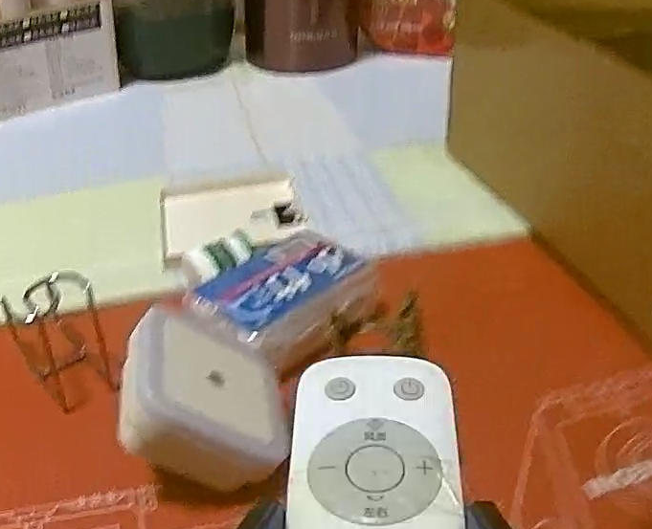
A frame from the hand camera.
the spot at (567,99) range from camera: 0.357 m.
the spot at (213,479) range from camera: 0.255 m.
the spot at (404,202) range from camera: 0.458 m.
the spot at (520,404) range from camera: 0.307 m.
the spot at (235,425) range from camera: 0.254 m.
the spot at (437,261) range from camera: 0.403 m.
